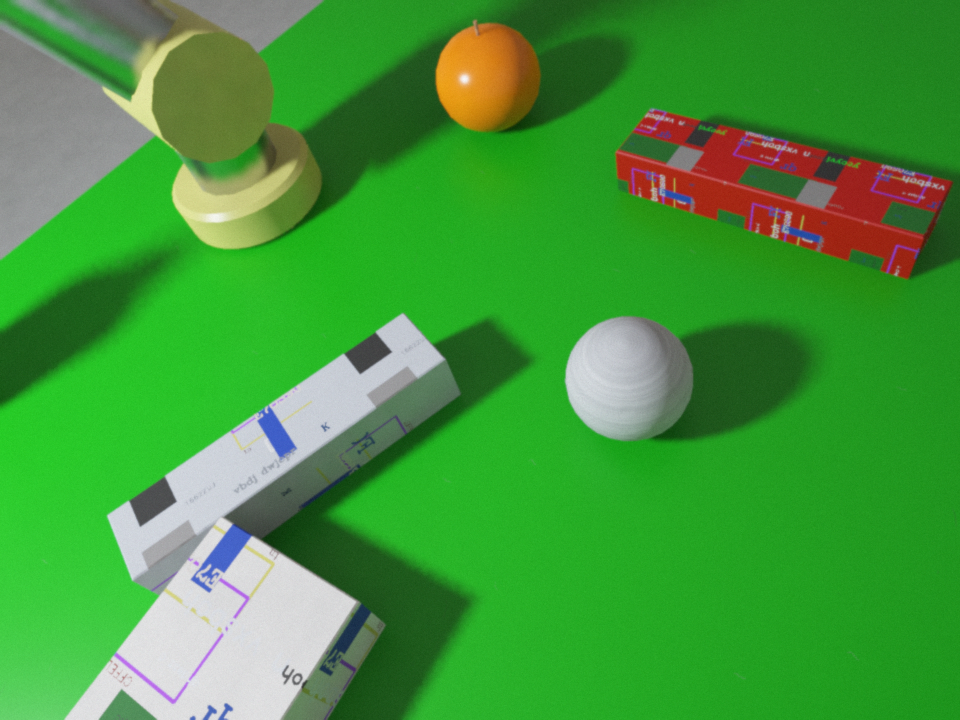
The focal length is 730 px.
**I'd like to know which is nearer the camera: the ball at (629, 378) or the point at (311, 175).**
The ball at (629, 378)

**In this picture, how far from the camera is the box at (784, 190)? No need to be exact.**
Around 16 inches

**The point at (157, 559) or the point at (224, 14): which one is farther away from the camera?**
The point at (224, 14)

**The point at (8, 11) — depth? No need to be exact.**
Around 15 inches

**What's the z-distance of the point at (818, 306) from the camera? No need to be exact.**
Around 16 inches

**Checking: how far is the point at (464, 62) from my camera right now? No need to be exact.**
Around 20 inches

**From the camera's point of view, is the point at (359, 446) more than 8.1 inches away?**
Yes

